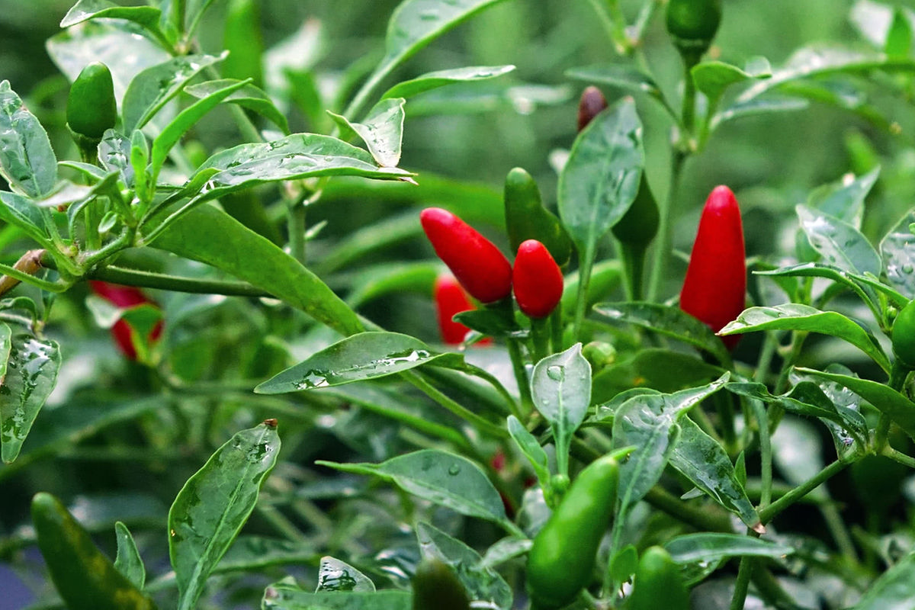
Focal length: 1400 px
**Question:** Is the broad leaf at x=353, y=363 more distant from the camera than 52 centimeters? (Y/N)
**Answer:** N.

**Question:** What's the camera depth reading for the green chili pepper at x=532, y=218? [centimeters] Leave out the unit.
**Answer:** 28.0

**Question:** Compute the norm of the vector from the green stem at x=454, y=406 to the green chili pepper at x=532, y=218. [centimeters] Leave out the unit.
**Answer:** 4.1

